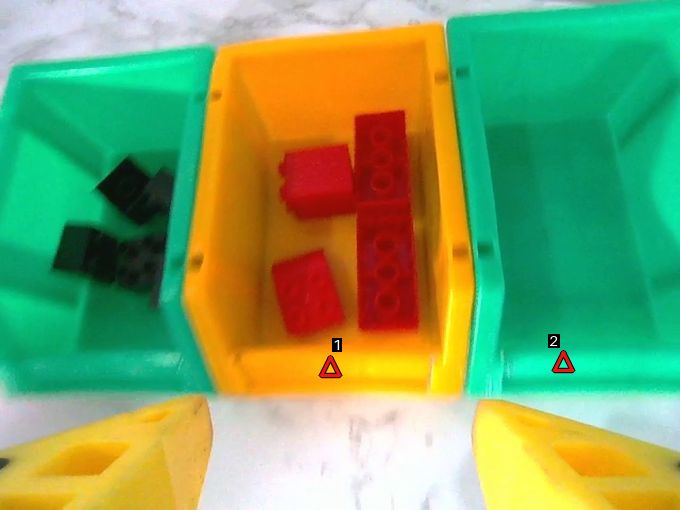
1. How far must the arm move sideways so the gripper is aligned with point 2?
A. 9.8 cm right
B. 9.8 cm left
A. 9.8 cm right
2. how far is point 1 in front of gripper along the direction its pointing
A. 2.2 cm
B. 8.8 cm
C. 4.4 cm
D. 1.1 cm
B. 8.8 cm
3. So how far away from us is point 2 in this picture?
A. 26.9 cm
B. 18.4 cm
B. 18.4 cm
